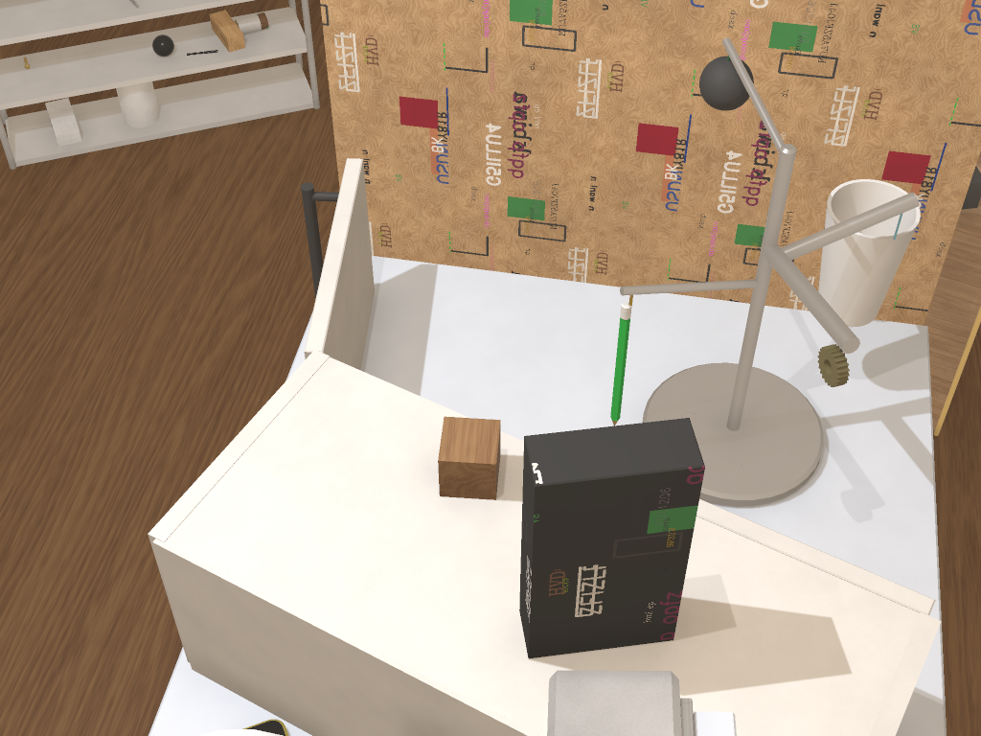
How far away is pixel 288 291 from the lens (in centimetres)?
249.4

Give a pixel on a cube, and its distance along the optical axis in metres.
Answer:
[469, 458], 0.887 metres

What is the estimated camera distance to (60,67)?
271.4cm

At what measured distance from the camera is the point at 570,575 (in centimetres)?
76.9

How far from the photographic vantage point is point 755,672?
823mm

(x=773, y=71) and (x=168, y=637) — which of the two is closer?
(x=773, y=71)

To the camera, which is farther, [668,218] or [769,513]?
[668,218]

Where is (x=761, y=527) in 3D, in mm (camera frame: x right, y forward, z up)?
(177, 896, -104)

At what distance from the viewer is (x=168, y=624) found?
6.614ft

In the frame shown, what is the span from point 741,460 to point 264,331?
1.45 metres

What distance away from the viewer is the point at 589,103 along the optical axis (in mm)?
1211

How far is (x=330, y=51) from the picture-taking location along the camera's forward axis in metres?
1.22

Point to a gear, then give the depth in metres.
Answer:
(833, 365), 0.916 metres

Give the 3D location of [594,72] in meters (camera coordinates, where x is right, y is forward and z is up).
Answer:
(0.090, 1.186, 0.256)

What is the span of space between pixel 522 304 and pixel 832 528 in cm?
35.2

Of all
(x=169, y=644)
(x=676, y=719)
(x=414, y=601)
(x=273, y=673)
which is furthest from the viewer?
(x=169, y=644)

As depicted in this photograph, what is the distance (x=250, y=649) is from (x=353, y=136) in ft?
1.80

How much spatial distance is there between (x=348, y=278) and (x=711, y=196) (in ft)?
1.20

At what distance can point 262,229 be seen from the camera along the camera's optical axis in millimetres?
2611
